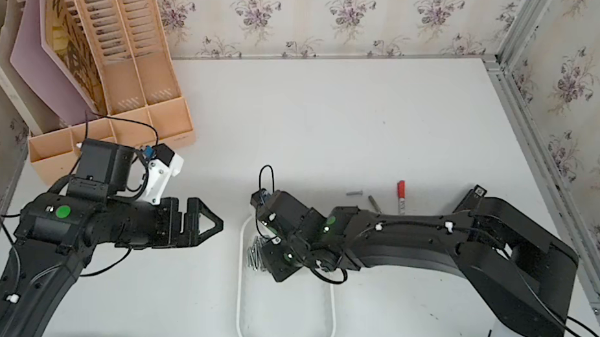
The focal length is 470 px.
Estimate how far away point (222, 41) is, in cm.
123.0
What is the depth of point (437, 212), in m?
0.955
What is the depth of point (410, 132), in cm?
108.8
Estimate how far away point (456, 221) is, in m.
0.523
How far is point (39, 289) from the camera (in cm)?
45.8
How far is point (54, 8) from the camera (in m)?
0.961
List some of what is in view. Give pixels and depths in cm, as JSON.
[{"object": "purple folder", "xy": [33, 59], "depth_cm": 86.0}, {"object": "beige folder", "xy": [0, 34], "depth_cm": 84.0}, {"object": "patterned brown book", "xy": [68, 40], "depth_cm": 99.4}]
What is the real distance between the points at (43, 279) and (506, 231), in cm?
48.8
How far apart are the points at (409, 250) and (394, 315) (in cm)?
35.2
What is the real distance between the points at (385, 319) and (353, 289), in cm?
7.2
